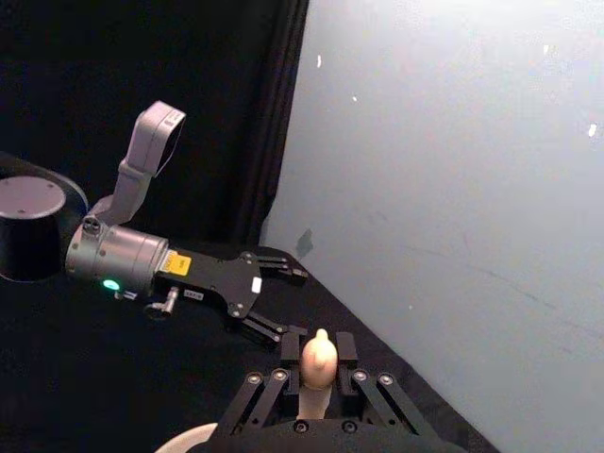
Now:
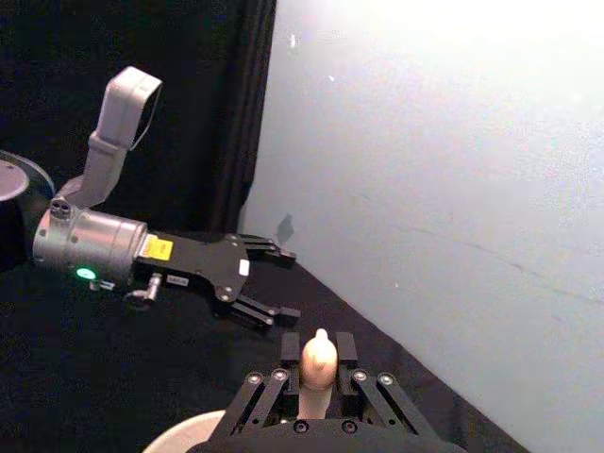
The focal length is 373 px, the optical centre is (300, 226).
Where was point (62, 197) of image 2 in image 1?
[93, 215]
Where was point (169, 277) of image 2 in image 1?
[186, 292]
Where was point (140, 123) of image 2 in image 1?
[164, 152]
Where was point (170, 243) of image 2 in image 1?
[188, 259]
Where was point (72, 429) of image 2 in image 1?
[91, 428]
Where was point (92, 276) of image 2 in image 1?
[117, 287]
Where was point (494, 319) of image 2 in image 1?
[504, 347]
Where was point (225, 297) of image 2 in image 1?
[236, 313]
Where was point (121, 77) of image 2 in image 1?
[149, 113]
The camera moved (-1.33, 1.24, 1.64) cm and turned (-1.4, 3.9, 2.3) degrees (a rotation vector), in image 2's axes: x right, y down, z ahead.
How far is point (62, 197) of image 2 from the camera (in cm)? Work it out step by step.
In image 1: (93, 215)
Lens distortion: small
Without the rotation = (93, 215) rotated by (1.4, -3.9, -2.3) degrees = (58, 214)
Parallax in y = 214 - 197 = 17 px
Pixels from centre = 214 - 226 = -12 px
Depth = (focal length · move down - pixels from centre · move ahead) / parallax = (373 · 1.24 - (-12) · 1.64) / 17 = (462.52 - (-19.68)) / 17 = 482.2 / 17 = 28.4 cm
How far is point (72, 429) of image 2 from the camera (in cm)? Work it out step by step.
In image 1: (91, 428)
Lens distortion: small
Without the rotation = (91, 428) rotated by (1.4, -3.9, -2.3) degrees = (68, 433)
Parallax in x = 68 - 72 = -4 px, too small to triangulate
Estimated depth ≈ 29.9 cm
